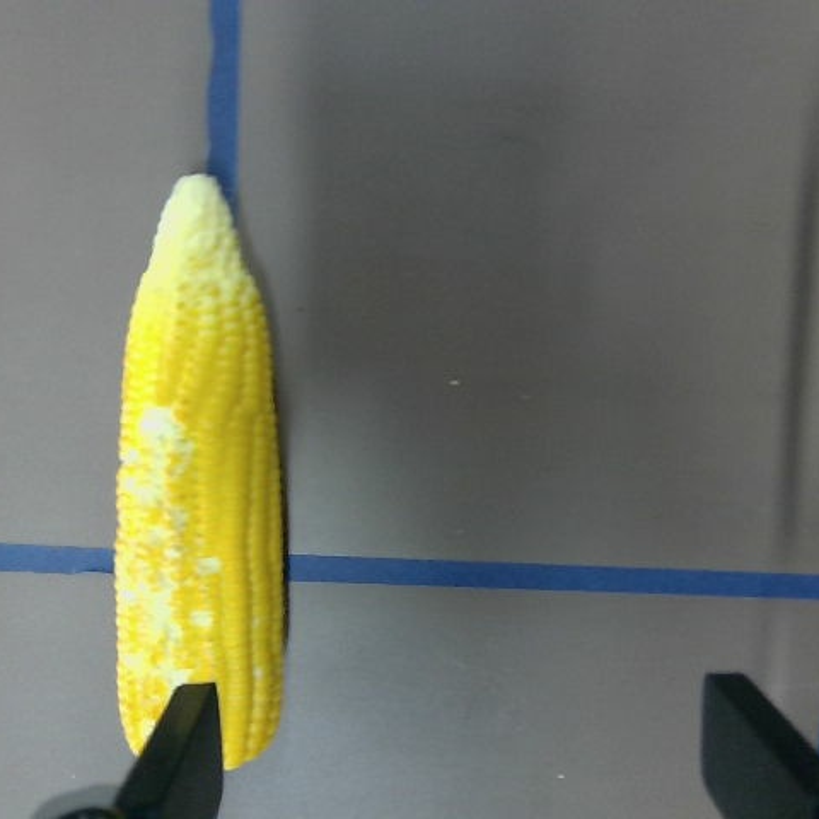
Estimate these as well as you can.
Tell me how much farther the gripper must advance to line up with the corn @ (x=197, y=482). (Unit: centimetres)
Roughly 7.4 centimetres
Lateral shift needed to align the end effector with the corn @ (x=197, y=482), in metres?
Left 0.070 metres
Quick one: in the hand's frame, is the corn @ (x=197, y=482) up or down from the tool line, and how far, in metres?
Up 0.029 metres
